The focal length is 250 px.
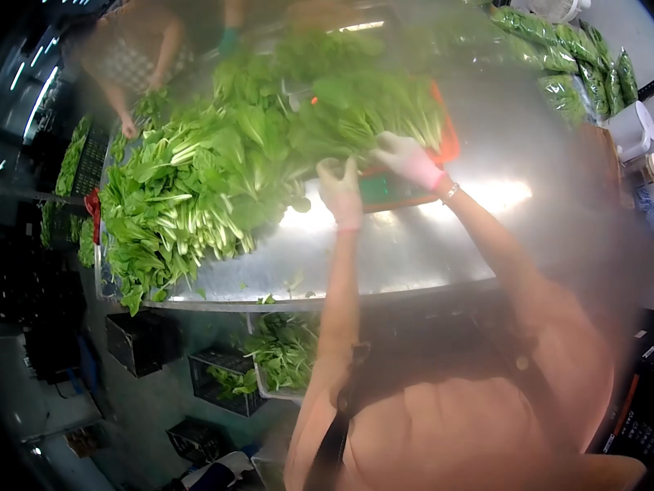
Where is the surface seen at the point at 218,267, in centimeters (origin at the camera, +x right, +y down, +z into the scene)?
(-31.3, 6.5, 67.5)

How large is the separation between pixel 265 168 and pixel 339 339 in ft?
1.436

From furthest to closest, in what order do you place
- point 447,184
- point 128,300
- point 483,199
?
point 128,300
point 483,199
point 447,184

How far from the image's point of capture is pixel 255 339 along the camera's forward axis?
1.135 metres

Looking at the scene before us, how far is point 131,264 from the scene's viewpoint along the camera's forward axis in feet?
2.090

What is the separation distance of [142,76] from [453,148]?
1.181 metres

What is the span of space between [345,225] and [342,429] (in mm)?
311

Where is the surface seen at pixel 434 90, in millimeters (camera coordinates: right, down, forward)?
(228, -334, 432)

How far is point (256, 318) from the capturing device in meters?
1.169

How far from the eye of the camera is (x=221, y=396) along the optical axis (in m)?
1.286

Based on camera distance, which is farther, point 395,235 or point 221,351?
point 221,351

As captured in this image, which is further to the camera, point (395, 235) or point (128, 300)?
point (128, 300)

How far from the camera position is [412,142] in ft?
1.267

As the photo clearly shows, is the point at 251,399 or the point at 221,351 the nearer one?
the point at 251,399

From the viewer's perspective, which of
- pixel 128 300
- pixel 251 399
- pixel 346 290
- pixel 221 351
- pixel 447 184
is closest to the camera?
pixel 447 184

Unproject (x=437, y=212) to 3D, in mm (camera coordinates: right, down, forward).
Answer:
(280, -83, 593)

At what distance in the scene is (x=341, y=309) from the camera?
414mm

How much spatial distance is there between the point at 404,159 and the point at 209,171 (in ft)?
1.524

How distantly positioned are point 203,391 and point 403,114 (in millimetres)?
1744

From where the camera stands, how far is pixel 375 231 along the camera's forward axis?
1.887 ft

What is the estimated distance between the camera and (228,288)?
2.161 ft

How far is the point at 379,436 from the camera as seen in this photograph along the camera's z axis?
179mm

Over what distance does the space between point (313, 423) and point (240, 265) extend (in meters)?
0.501
